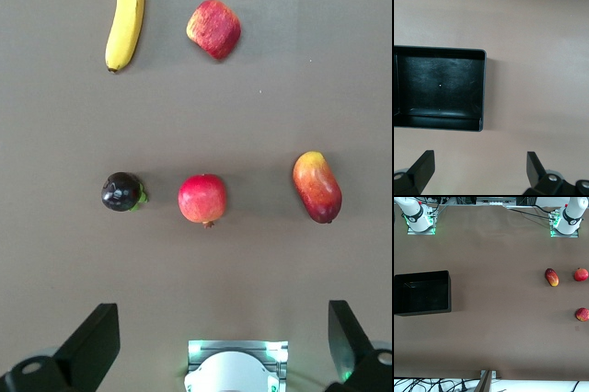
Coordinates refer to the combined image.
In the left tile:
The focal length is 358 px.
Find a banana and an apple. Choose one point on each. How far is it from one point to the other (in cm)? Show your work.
Banana: at (127, 10), depth: about 50.0 cm
Apple: at (213, 29), depth: about 48.5 cm
Difference across the image: about 12.7 cm
Depth difference = 50.0 - 48.5 = 1.5 cm
Distance = sqrt(difference across the image^2 + depth difference^2) = sqrt(12.7^2 + 1.5^2) = 12.8 cm
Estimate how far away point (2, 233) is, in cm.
62.7
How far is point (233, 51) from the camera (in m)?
0.544
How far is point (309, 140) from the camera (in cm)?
58.3
